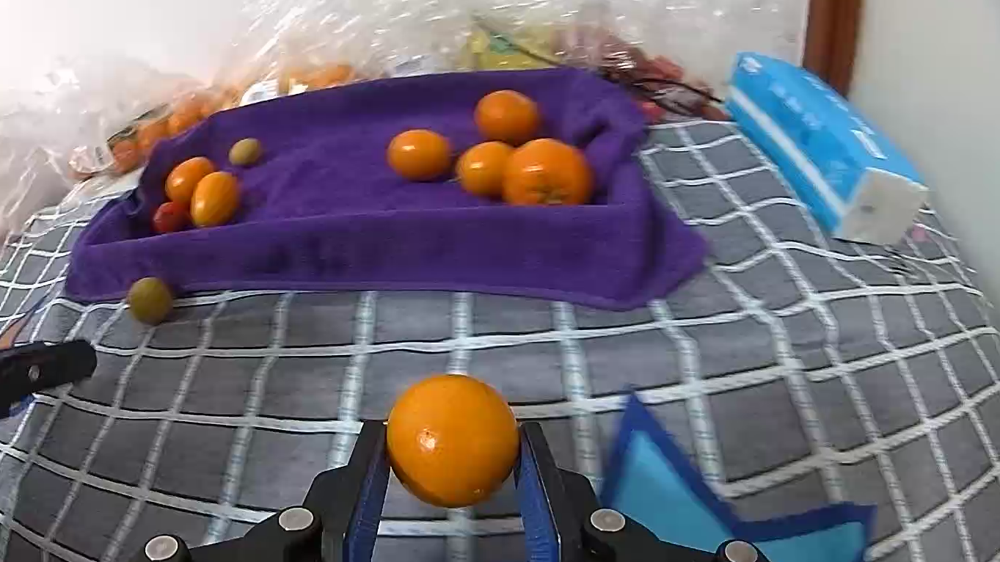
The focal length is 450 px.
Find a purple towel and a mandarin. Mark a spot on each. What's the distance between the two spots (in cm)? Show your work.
Purple towel: at (341, 232), depth: about 19.3 cm
Mandarin: at (452, 441), depth: about 10.1 cm
Difference across the image: about 8.2 cm
Depth difference = 19.3 - 10.1 = 9.2 cm
Straight-line distance = sqrt(difference across the image^2 + depth difference^2) = sqrt(8.2^2 + 9.2^2) = 12.3 cm
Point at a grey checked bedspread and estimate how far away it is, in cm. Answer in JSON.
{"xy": [774, 348], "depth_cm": 14.3}
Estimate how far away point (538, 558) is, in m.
0.081
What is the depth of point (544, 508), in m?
0.084
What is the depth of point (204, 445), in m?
0.158
